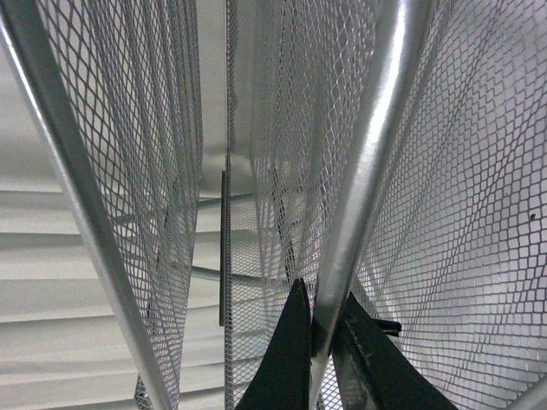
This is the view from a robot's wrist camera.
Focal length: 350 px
**Question:** Let me know whether the surface at [287, 384] is farther from the camera than 0.03 metres. Yes or no?
**Answer:** yes

**Question:** Estimate depth: the surface at [403, 383]. Roughly is fine.
**Answer:** Its depth is about 0.06 metres.

**Question:** Which of these two is further from the camera: the surface at [230, 13], the surface at [297, 367]?
**Answer:** That would be the surface at [230, 13].

**Question:** Can you tell if the surface at [46, 265] is more than 0.33 metres away from the camera? Yes or no?
**Answer:** yes

